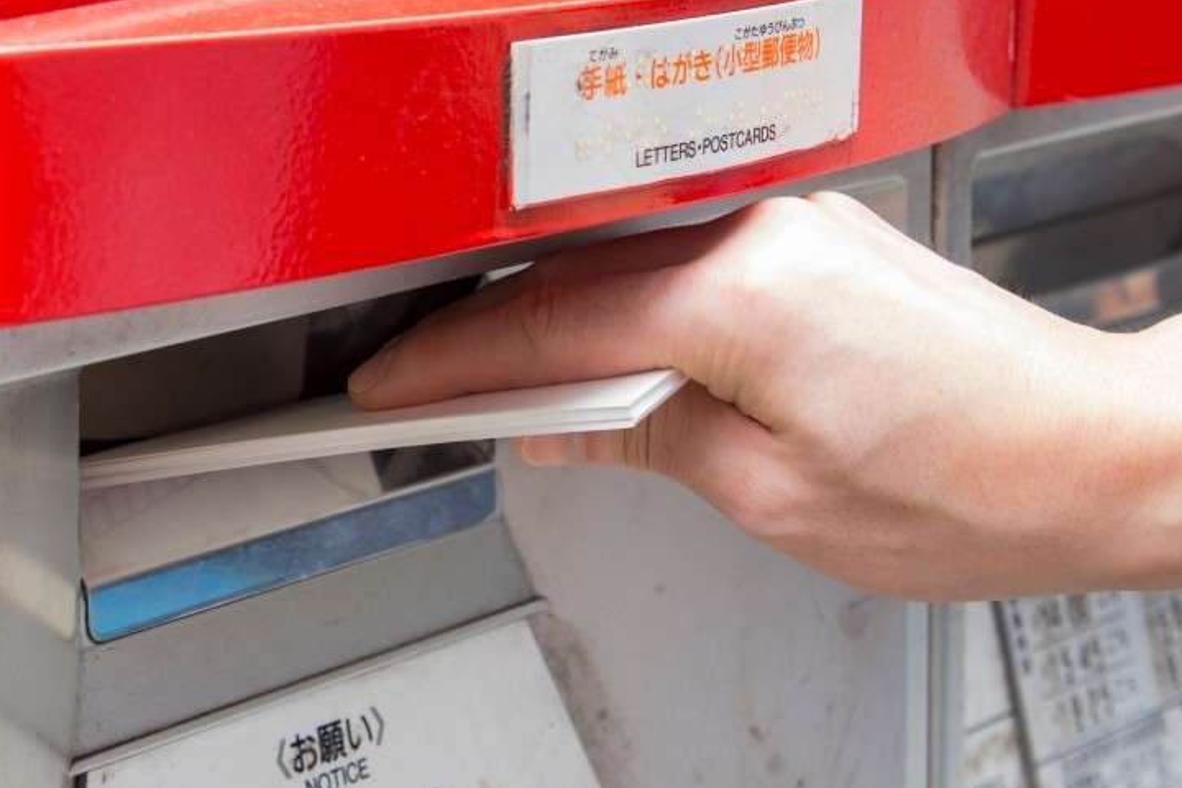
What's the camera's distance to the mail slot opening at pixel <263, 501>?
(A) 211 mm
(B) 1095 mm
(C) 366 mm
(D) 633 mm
(B) 1095 mm
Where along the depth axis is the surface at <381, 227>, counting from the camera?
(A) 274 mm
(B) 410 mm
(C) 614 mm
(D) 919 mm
(D) 919 mm
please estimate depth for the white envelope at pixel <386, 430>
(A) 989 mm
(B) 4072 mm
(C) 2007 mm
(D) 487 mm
(A) 989 mm
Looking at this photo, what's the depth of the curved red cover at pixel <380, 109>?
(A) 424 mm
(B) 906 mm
(B) 906 mm
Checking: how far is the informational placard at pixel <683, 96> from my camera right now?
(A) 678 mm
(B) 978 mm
(B) 978 mm
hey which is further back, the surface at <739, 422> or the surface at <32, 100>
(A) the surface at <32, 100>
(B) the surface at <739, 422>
(B) the surface at <739, 422>
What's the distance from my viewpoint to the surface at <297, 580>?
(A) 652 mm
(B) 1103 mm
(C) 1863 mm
(B) 1103 mm
